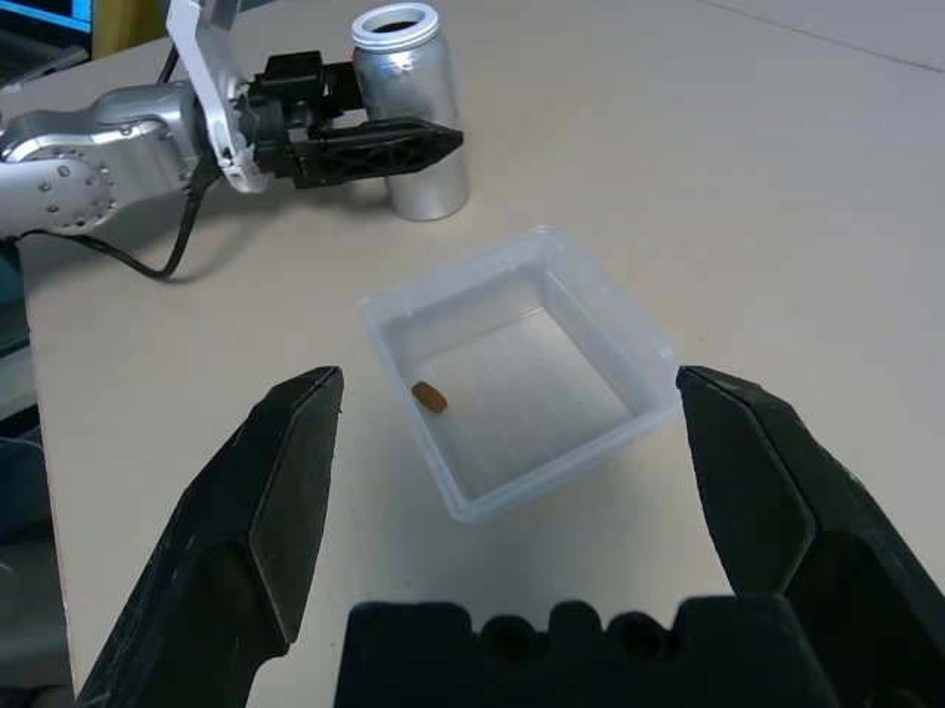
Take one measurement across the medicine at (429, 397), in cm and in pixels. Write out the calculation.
Physical span ≈ 2.0 cm
Edge pixels: (415, 385), (443, 409)
Span in the image = √((443 − 415)² + (409 − 385)²) = 37 px
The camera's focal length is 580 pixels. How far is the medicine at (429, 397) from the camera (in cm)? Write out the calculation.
Distance = focal length × physical span / span in the image = 580 × 2.0 / 37 = 31.4 cm
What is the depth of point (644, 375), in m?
0.290
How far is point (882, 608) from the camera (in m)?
0.069
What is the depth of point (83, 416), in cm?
32.1
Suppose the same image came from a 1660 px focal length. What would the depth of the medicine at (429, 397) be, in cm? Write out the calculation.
Distance = focal length × physical span / span in the image = 1660 × 2.0 / 37 = 89.7 cm
